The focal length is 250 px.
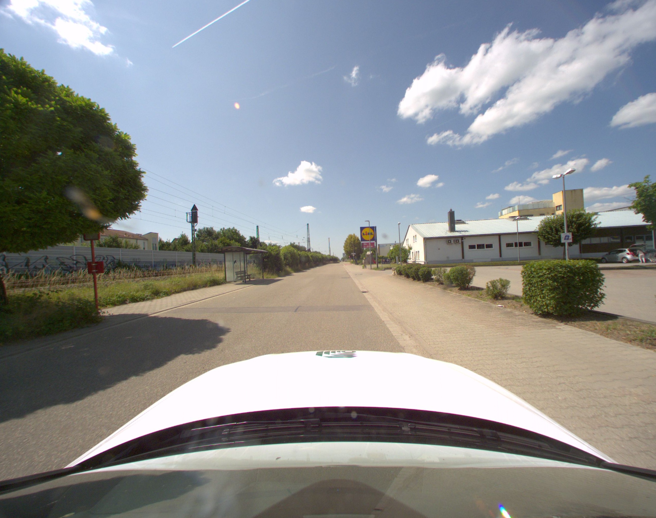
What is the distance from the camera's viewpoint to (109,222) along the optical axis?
6275 millimetres

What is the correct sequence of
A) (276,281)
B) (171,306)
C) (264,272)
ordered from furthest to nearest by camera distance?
(264,272) → (276,281) → (171,306)

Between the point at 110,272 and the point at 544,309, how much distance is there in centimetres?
3791

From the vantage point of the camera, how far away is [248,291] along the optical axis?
1377 centimetres

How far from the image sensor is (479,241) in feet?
114

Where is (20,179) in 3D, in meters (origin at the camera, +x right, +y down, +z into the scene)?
(-5.90, -1.46, 4.64)

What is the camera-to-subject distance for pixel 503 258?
3434 centimetres

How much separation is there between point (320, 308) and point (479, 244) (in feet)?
113

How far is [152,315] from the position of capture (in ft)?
24.6

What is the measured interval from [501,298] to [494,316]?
5.76 feet

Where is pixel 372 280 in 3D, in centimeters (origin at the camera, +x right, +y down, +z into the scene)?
(288, 166, 1757)

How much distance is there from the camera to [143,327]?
20.3 ft

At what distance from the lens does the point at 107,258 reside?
28.1 metres

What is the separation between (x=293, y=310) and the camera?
790cm

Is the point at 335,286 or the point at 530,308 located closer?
the point at 530,308

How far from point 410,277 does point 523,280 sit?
30.2 feet

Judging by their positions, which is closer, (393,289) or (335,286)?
(393,289)

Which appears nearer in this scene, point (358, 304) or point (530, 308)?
point (530, 308)

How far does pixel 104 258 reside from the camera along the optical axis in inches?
1093

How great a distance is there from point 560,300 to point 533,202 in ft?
227

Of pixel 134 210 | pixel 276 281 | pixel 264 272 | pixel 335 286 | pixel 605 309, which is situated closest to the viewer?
pixel 605 309

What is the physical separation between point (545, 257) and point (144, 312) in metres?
43.7

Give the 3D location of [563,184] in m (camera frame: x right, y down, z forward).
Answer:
(15.29, -4.77, 16.27)
